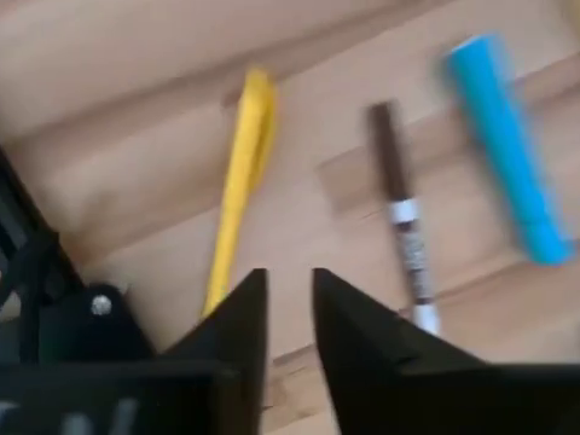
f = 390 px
Q1. What's the range from the camera to the yellow marker at (239, 186)?
A1. 17.8 centimetres

Q2. What depth would a depth sensor at the camera report for the spot at (9, 352)?
A2. 16.5 centimetres

Q3. Estimate how far from the lens the spot at (249, 382) is.
A3. 6.2 centimetres

Q4. What's the as-the-crow-flies distance from the spot at (249, 382) to the yellow marker at (239, 186)?
A4. 12.4 centimetres

Q5. Estimate the camera's range to the spot at (162, 278).
A5. 19.4 centimetres

